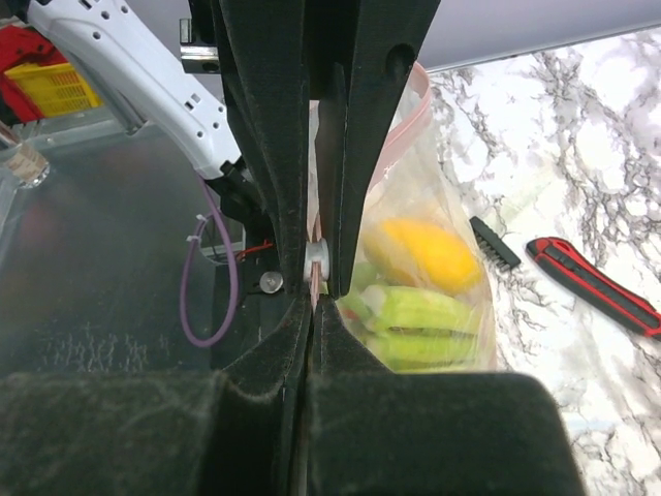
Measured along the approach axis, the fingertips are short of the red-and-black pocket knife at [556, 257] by 0.19 metres.
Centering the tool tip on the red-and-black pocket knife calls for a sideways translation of 0.25 metres to the right.
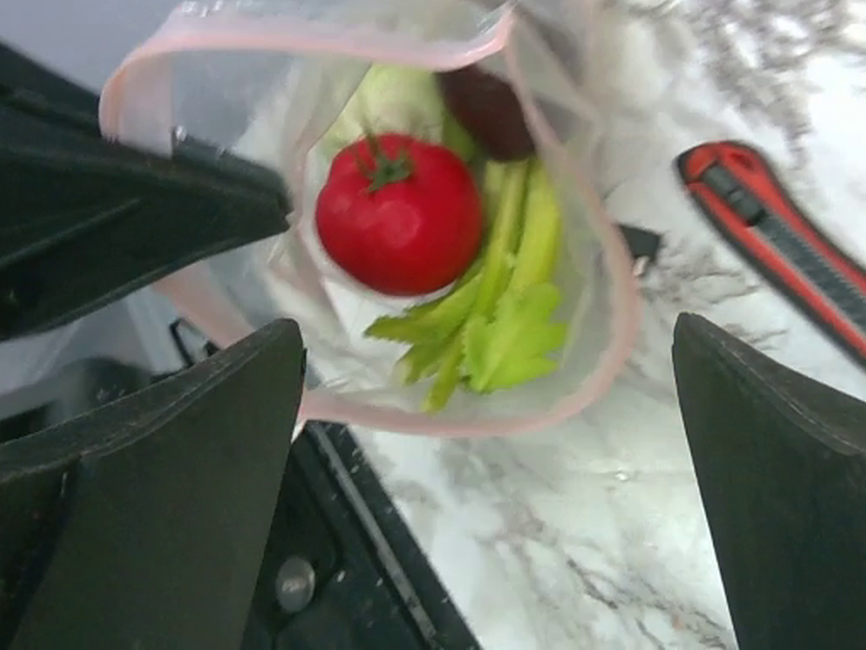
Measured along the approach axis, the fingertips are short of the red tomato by 0.13 metres.
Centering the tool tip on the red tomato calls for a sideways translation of 0.04 metres to the left.
